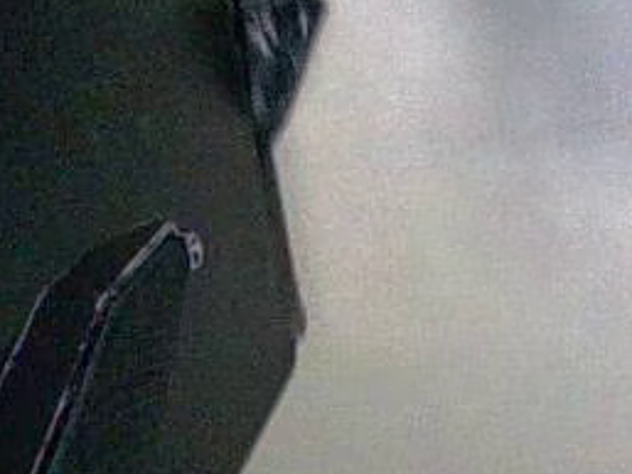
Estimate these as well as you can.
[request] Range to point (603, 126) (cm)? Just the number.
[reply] 62.7
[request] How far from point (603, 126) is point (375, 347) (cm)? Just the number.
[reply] 25.7
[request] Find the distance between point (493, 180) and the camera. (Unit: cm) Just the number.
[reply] 67.2
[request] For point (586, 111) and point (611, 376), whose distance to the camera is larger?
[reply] point (611, 376)
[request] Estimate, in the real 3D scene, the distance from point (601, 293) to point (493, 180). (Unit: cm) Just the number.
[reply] 11.2
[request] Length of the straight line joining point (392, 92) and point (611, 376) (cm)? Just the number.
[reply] 26.4
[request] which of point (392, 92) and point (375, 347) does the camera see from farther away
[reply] point (375, 347)
